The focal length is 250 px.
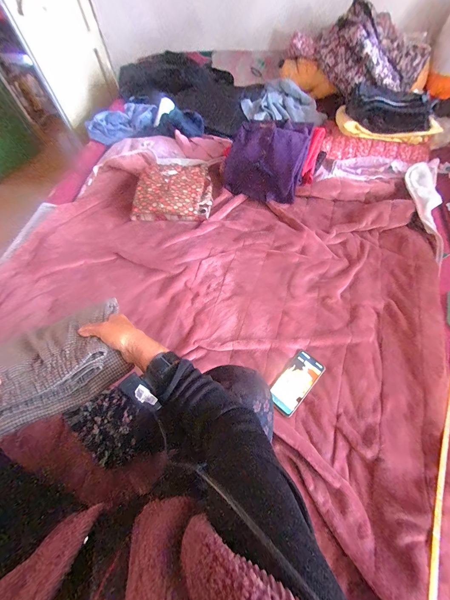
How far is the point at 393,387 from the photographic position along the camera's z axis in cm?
60.7

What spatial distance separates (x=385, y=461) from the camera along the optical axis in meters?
0.54

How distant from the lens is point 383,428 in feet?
1.85

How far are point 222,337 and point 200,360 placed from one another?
0.09m

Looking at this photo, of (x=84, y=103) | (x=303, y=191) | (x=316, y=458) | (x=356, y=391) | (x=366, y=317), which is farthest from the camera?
(x=84, y=103)

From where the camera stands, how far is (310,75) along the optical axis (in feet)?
3.89

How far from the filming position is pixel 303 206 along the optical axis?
897mm

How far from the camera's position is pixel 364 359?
2.094ft

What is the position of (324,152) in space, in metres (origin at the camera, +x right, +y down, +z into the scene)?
(0.390, -0.579, 0.966)

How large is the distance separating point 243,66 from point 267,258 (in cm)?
128.7

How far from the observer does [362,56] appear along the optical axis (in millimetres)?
993

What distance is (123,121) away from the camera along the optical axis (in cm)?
121.5

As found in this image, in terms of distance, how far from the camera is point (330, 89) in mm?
1197

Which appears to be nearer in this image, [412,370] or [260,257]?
[412,370]

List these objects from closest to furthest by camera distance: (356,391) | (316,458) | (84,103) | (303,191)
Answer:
(316,458), (356,391), (303,191), (84,103)

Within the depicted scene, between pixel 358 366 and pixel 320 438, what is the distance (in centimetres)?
20.4

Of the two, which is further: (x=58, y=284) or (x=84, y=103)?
(x=84, y=103)

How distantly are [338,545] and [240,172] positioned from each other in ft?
3.37

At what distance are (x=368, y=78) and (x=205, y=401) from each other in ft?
4.64

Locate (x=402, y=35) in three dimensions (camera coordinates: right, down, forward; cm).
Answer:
(78.1, -116.5, 108.2)

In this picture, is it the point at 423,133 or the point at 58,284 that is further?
the point at 423,133

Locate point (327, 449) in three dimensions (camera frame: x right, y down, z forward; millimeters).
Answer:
(231, 337, 554)

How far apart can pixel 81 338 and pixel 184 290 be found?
0.37 m
